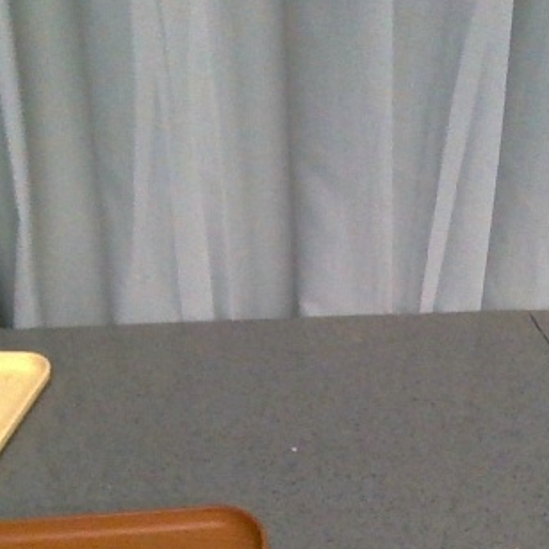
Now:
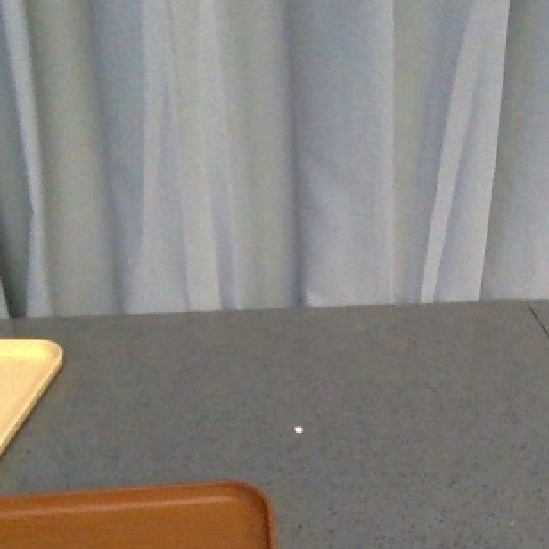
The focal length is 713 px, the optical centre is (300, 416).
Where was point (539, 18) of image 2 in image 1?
[543, 21]
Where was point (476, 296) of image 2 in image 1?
[477, 306]
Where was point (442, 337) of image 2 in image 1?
[443, 349]
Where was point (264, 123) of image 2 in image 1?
[259, 128]
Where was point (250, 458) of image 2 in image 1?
[243, 480]
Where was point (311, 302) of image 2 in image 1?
[307, 311]
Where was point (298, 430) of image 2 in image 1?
[293, 449]
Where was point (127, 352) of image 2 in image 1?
[117, 364]
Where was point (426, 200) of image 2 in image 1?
[426, 208]
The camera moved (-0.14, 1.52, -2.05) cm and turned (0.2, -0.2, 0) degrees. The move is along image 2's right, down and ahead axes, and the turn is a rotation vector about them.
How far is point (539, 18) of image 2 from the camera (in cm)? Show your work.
Same point in image 1: (543, 21)
Lens distortion: too large to triangulate
Depth by eye: about 57.4 cm
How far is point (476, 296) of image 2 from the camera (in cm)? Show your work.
Same point in image 1: (477, 306)
Lens distortion: small
With the camera's turn undone = (477, 306) rotated by (-0.2, 0.2, 0) degrees = (480, 308)
Parallax in y = 308 - 296 = 12 px
Pixels from centre = 308 - 416 = -108 px
Depth = (focal length * move down - pixels from centre * move ahead) / parallax = (713 * 1.52 - (-108) * (-2.05)) / 12 = (1083.76 - 221.4) / 12 = 862.36 / 12 = 71.9 cm
